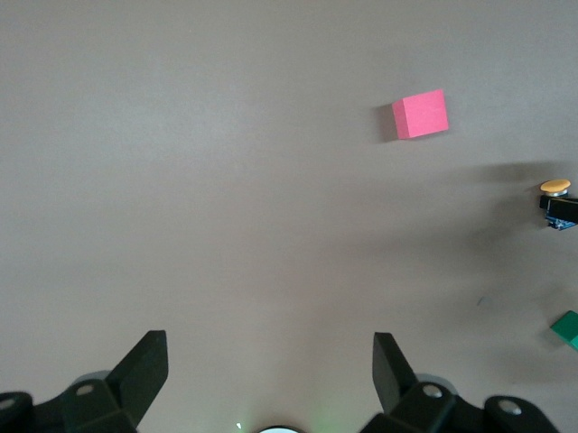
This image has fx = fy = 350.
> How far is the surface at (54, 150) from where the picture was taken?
The camera is separated from the surface at (54, 150) by 59.0 cm.
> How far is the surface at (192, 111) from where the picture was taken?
The camera is separated from the surface at (192, 111) by 57.4 cm.
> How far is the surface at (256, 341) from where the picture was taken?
The camera is separated from the surface at (256, 341) by 65.5 cm.
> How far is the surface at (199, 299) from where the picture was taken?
The camera is separated from the surface at (199, 299) by 64.0 cm.
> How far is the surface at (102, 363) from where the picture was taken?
The camera is separated from the surface at (102, 363) by 67.1 cm.
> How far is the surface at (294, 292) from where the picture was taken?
The camera is separated from the surface at (294, 292) by 63.4 cm.
